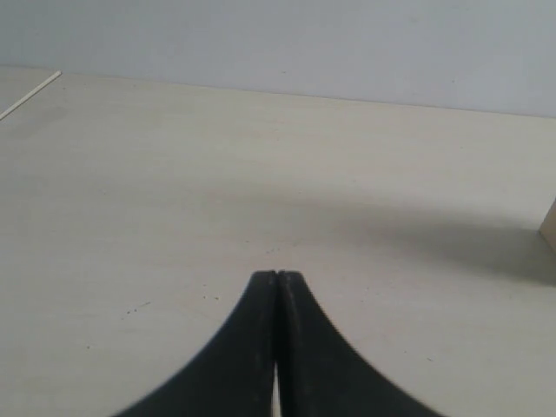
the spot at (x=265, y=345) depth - 81mm.
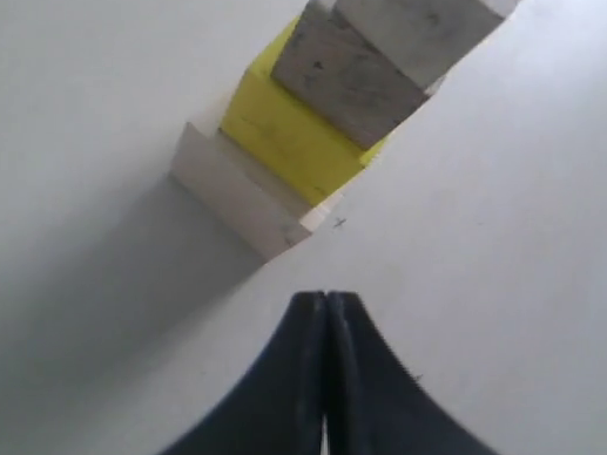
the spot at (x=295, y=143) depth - 237mm.
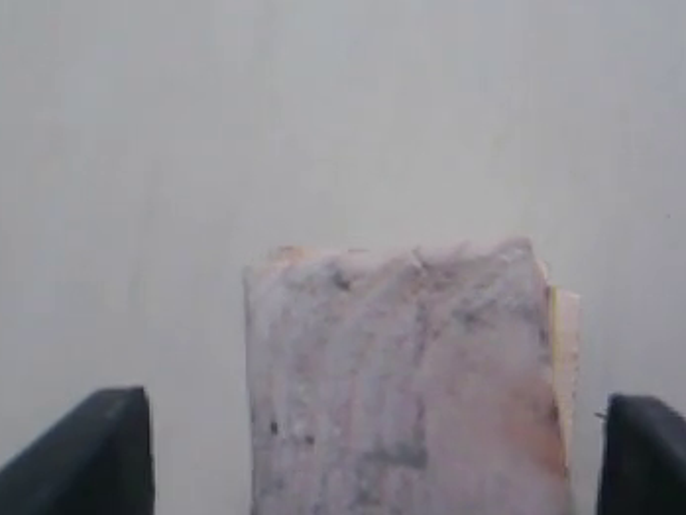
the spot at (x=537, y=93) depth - 368mm.
